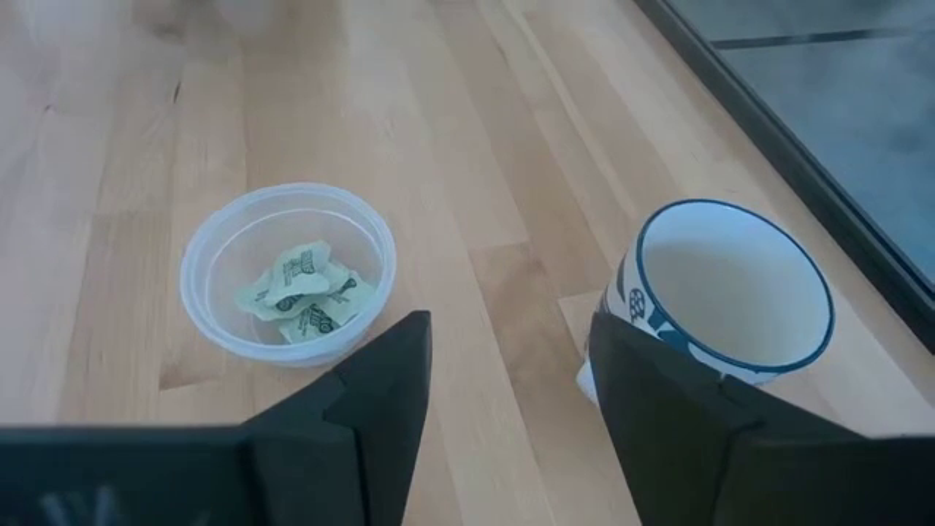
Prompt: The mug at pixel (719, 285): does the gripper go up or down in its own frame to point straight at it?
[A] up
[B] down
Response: B

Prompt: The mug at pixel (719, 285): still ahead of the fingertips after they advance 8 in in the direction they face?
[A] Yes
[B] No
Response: B

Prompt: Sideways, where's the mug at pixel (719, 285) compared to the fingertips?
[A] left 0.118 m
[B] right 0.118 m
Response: B

